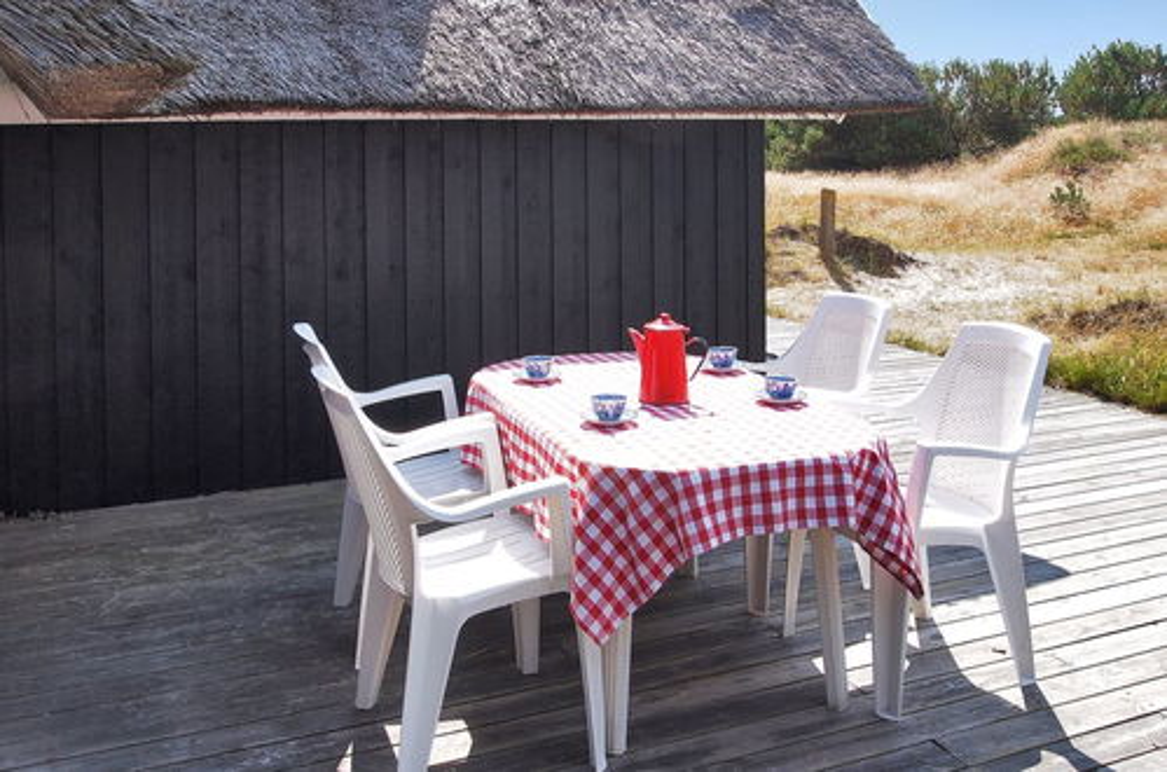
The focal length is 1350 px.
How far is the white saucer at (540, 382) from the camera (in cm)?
422.3
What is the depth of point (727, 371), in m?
4.352
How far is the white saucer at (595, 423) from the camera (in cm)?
358.3
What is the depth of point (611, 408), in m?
3.537
